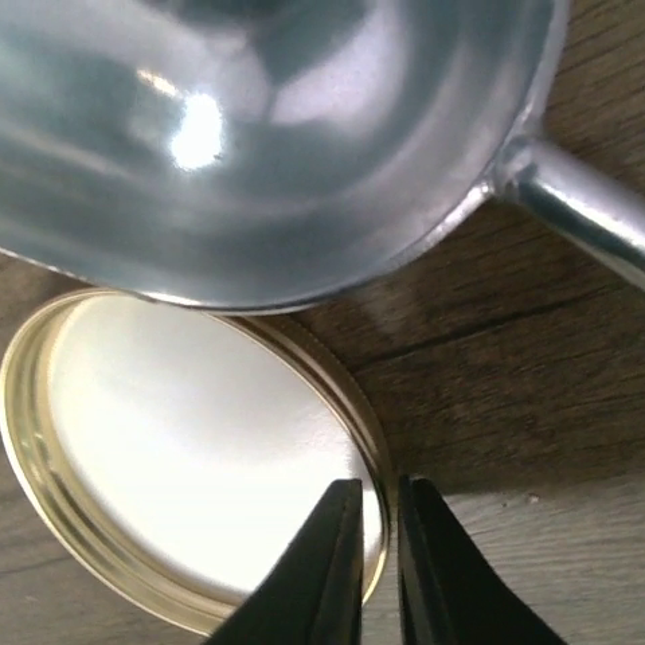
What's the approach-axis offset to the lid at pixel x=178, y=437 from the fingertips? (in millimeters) roughly 20 millimeters
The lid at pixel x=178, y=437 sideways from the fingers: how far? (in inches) 1.7 inches to the left
